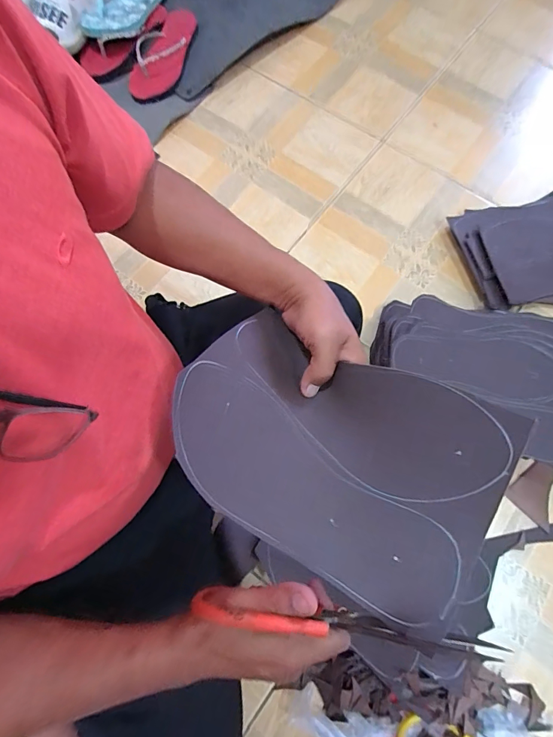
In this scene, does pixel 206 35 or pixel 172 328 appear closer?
pixel 172 328

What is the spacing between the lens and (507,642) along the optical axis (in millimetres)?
543

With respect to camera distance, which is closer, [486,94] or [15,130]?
[15,130]

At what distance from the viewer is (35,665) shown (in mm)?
291

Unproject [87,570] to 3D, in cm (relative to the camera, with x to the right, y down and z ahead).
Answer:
(-19.4, 20.9, 39.5)

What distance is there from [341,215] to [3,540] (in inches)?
28.48

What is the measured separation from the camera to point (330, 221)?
76.0 cm

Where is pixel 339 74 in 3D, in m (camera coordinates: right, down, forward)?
(0.138, -0.644, 0.862)

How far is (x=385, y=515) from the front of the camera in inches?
11.71

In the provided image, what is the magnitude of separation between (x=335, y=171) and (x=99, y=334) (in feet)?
2.193

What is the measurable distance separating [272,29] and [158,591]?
112.4 centimetres

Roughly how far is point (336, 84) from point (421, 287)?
1.659ft

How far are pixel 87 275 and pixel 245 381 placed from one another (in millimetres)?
148

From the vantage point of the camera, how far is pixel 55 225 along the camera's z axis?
23.1cm

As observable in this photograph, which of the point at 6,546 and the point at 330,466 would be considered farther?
the point at 330,466

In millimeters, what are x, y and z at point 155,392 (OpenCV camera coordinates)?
(-111, 23, 358)

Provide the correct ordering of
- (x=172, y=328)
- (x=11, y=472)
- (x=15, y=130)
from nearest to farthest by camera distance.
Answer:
(x=15, y=130), (x=11, y=472), (x=172, y=328)

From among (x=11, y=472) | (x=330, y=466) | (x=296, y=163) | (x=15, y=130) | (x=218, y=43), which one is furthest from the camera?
(x=218, y=43)

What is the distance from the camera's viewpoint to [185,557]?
43.6cm

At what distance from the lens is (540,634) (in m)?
0.547

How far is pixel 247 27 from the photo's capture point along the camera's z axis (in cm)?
89.7

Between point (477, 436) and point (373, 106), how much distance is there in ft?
2.651

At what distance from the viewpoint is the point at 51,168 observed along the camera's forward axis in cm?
23.1
